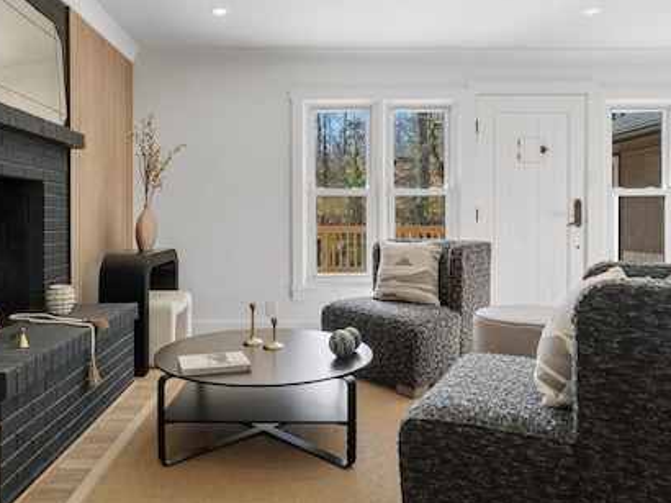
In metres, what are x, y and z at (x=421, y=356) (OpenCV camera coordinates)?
(0.47, 0.58, 3.18)

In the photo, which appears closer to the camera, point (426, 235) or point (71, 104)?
point (71, 104)

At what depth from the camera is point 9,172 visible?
256cm

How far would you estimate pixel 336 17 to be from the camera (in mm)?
3837

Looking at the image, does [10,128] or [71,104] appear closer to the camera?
[10,128]

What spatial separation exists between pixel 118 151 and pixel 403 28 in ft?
7.75

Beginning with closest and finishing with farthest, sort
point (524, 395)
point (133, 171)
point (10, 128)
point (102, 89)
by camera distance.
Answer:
1. point (524, 395)
2. point (10, 128)
3. point (102, 89)
4. point (133, 171)

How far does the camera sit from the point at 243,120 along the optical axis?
462cm

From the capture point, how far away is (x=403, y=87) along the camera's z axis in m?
4.76

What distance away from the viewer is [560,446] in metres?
1.51

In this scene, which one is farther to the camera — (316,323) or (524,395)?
(316,323)

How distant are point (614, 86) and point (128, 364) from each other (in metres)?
4.51

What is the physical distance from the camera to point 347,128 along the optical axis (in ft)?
16.0

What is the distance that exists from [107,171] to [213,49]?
1.40 meters

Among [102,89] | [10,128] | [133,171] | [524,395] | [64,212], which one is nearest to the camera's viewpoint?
[524,395]

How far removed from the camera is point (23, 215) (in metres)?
2.91

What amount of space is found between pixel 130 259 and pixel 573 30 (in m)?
3.64

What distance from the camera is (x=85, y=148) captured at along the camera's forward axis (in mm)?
3483

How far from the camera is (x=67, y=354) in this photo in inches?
90.6

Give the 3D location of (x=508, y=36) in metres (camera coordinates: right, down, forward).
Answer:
(1.34, -1.68, 4.39)

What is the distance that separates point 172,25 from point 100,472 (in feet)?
10.1

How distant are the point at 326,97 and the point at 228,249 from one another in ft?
5.05

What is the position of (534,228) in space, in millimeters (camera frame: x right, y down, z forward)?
(1701, -210, 4959)
